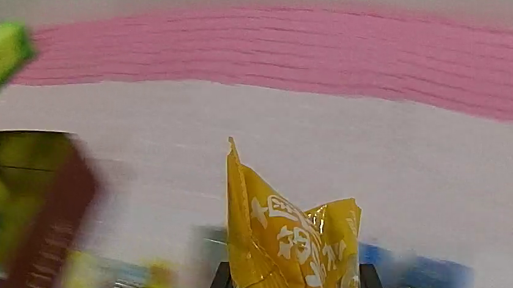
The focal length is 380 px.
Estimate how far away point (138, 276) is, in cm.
20.2
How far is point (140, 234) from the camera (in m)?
0.22
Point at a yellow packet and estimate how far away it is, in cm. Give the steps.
Position in the image: (293, 260)
Opposite edges: (230, 269), (357, 265)
Apparent size = √((357 - 230)² + (269 - 265)²) = 127 px
Actual size ≈ 3.9 cm
Distance = focal length · actual size / apparent size = 380 · 3.9 / 127 = 11.7 cm
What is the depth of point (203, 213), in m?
0.23
